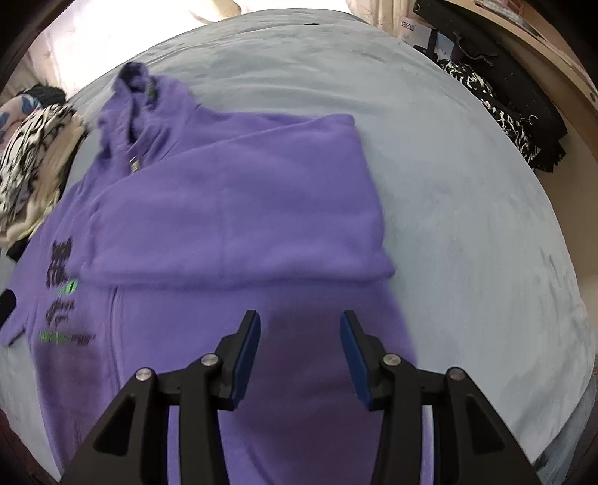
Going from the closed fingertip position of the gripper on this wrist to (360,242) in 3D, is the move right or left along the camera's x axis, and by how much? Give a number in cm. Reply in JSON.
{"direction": "right", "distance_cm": 4.4}

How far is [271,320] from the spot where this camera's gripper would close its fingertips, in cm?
3.6

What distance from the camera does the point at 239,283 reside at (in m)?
0.168

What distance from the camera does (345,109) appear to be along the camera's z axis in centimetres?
24.9

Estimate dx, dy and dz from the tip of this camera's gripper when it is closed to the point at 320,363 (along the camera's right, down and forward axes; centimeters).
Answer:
(1.3, 3.7, 1.5)

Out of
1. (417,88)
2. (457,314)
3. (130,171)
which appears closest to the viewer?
(457,314)

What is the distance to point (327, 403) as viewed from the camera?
0.133 metres

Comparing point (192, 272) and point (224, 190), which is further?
point (224, 190)

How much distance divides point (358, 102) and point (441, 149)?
12.9 centimetres

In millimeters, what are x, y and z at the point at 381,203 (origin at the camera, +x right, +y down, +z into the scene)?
(75, -49, 196)

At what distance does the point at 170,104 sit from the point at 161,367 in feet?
1.151

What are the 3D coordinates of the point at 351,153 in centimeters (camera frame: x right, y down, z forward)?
(5.1, -10.2, 20.5)

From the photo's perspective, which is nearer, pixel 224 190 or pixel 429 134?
pixel 224 190

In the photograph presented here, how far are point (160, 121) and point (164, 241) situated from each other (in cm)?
20.3

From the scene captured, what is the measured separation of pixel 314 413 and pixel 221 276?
0.123 meters

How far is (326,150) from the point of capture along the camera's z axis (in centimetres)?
20.4

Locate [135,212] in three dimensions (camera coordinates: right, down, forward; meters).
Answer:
(-0.179, -0.049, 0.200)

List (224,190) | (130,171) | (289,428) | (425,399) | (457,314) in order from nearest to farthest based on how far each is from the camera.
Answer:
(425,399) → (289,428) → (457,314) → (224,190) → (130,171)

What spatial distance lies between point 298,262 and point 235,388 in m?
0.113

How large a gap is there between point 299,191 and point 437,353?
0.177m

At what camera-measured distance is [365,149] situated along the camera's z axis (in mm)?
221

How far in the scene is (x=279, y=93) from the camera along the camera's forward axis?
26.5 cm

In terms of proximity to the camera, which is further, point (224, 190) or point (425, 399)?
point (224, 190)

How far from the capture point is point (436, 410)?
5.9 centimetres

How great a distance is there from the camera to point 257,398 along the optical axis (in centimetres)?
13.7

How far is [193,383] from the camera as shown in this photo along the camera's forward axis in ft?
0.200

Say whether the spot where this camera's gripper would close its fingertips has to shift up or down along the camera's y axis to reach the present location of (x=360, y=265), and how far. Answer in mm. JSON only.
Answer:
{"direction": "up", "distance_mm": 30}
